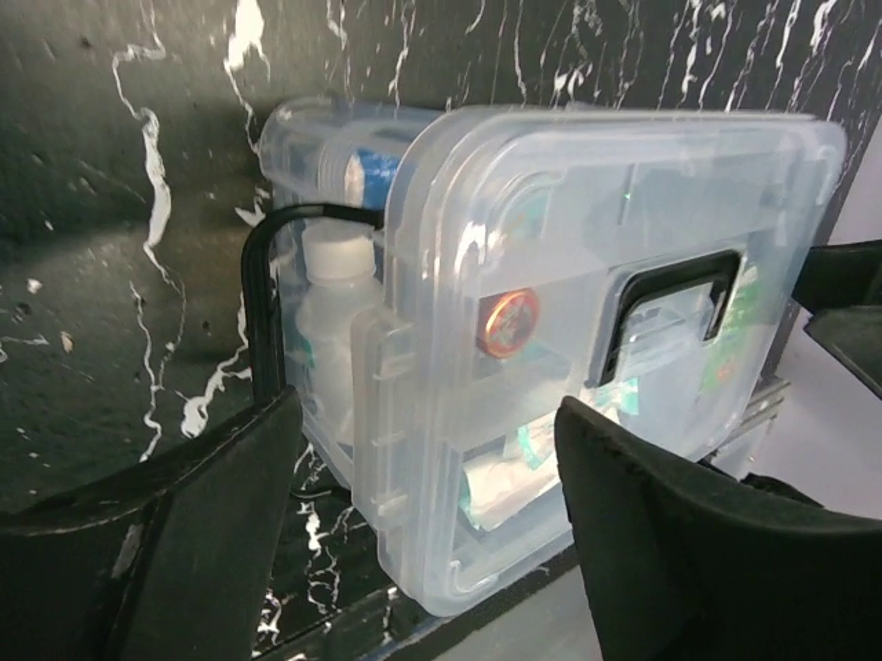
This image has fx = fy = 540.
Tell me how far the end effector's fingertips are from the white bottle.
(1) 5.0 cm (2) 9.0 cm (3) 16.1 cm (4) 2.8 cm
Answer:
(2) 9.0 cm
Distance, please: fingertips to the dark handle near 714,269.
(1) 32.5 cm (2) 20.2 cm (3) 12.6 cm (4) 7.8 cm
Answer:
(3) 12.6 cm
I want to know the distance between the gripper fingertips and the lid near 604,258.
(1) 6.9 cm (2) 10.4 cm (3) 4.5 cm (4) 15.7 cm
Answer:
(1) 6.9 cm
